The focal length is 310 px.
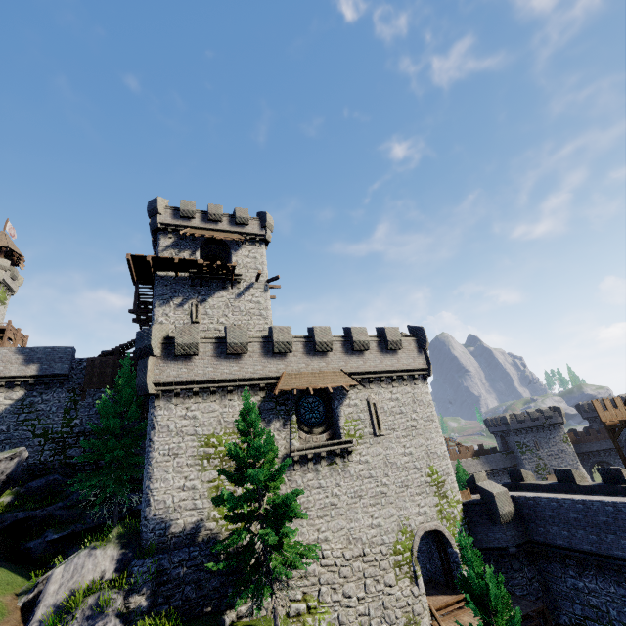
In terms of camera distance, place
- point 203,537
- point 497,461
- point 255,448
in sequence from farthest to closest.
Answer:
point 497,461
point 203,537
point 255,448

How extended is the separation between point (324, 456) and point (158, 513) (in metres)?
9.23

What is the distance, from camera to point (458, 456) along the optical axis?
202ft

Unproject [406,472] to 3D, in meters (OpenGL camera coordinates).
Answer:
(6.25, -10.70, -20.94)

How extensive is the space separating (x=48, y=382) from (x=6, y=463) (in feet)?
37.2

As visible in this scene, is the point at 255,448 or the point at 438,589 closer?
the point at 255,448

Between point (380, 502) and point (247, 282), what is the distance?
20.5 meters

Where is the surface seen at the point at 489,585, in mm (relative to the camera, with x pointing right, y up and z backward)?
(6808, -10505, -12070)

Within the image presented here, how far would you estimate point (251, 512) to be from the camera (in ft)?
46.9

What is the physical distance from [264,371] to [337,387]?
5.37 metres

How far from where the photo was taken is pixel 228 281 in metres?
28.8

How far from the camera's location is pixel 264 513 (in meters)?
14.7

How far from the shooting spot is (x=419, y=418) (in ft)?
75.8

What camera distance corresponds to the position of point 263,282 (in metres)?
30.0

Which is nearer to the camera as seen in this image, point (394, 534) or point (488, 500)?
point (394, 534)

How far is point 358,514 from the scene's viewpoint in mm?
18781

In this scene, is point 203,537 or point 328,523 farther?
point 328,523

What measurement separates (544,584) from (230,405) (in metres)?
23.0

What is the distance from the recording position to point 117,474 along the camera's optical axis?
21844 millimetres

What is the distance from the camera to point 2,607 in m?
13.4

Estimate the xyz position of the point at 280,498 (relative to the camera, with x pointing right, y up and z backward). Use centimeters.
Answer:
(-141, -800, -1351)

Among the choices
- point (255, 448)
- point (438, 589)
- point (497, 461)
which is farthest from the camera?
point (497, 461)

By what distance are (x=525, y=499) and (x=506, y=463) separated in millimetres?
49885
